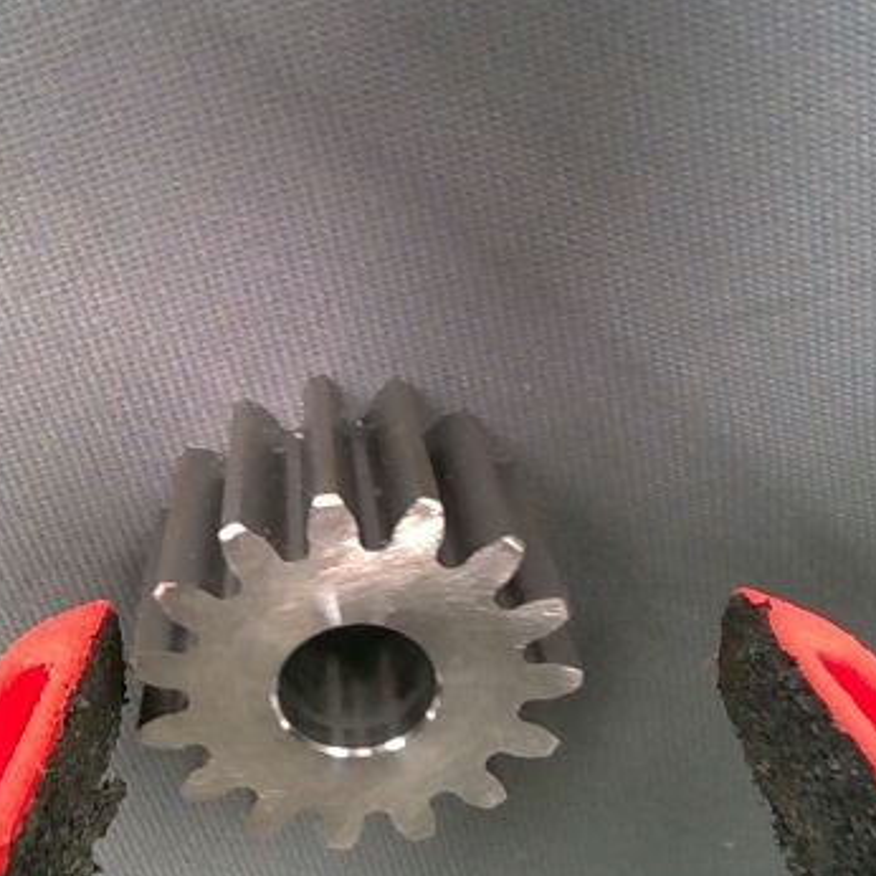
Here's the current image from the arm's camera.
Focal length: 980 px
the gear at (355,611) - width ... 4 cm
